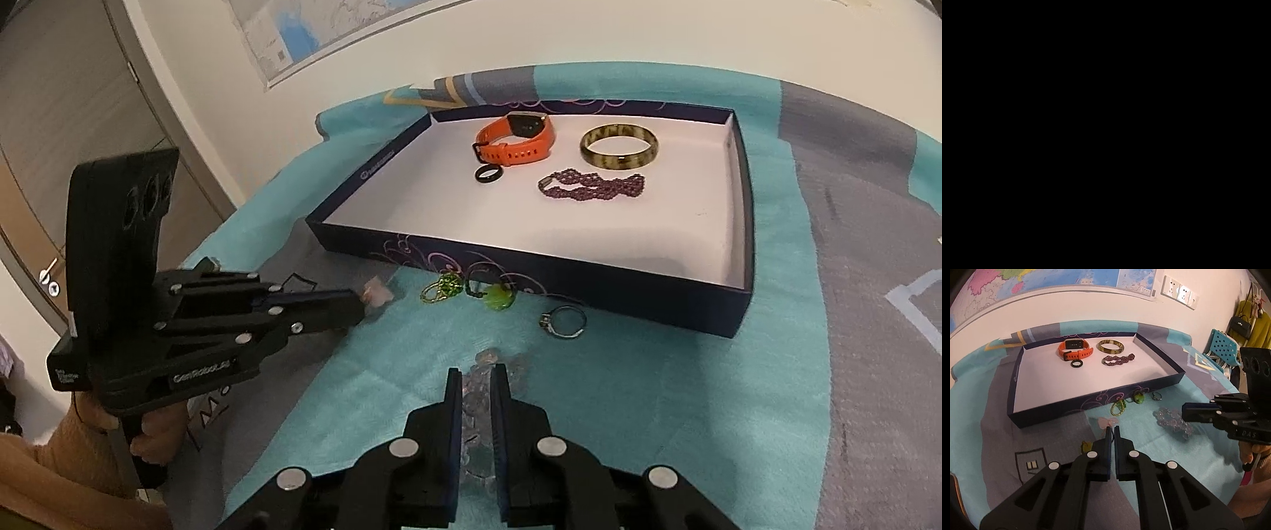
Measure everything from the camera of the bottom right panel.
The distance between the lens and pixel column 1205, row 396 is 0.22 meters.
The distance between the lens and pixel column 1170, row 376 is 0.19 meters.
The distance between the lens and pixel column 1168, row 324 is 0.42 meters.
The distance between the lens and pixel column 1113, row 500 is 0.09 meters.
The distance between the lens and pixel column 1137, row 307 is 0.32 meters.
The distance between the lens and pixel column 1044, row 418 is 0.13 meters.
